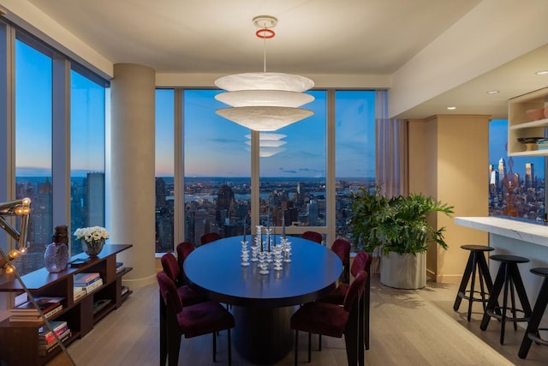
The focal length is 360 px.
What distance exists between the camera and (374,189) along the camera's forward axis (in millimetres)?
5691

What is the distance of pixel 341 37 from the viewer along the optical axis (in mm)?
3900

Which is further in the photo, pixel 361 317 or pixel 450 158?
pixel 450 158

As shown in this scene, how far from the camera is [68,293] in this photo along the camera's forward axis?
10.6 ft

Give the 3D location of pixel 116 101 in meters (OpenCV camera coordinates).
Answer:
(-2.15, -1.11, 4.87)

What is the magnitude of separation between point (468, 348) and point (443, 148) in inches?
112

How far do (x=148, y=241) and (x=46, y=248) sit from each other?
1.66 m

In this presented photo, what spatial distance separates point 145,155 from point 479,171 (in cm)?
483

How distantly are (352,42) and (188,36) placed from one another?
1.83 m

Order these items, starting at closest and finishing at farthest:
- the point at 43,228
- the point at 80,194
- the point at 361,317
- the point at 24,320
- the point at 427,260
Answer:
the point at 24,320 → the point at 361,317 → the point at 43,228 → the point at 80,194 → the point at 427,260

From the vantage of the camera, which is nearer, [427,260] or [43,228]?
[43,228]

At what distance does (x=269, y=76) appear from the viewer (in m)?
2.93

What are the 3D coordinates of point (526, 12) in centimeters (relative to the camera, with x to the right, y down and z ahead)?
(184, -124, 260)

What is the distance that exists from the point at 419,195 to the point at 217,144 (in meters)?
3.23

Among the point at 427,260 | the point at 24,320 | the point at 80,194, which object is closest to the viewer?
the point at 24,320

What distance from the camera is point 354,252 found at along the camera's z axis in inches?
228

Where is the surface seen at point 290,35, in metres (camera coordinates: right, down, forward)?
(0.18, -1.58, 3.83)

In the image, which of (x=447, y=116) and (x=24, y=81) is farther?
(x=447, y=116)

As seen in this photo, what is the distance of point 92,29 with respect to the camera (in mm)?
3721

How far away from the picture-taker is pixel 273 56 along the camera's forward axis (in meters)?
4.51

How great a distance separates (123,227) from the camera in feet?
16.0

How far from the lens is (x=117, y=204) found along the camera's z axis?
192 inches

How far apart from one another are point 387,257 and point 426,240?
1.91 feet
